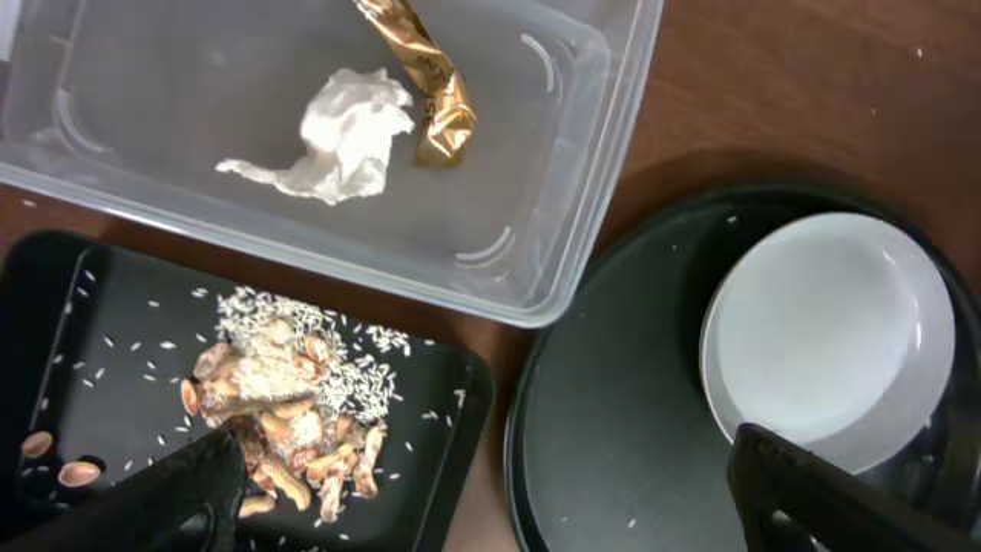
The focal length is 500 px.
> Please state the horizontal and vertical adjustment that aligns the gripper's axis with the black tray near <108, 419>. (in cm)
left 23.9cm, then down 14.3cm
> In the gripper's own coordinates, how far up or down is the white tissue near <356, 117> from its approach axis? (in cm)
up 3.3cm
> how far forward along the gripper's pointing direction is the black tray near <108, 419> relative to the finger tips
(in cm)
16.5cm
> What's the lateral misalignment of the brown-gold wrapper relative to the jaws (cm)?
left 2.5cm
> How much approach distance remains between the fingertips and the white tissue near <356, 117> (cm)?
20.0cm
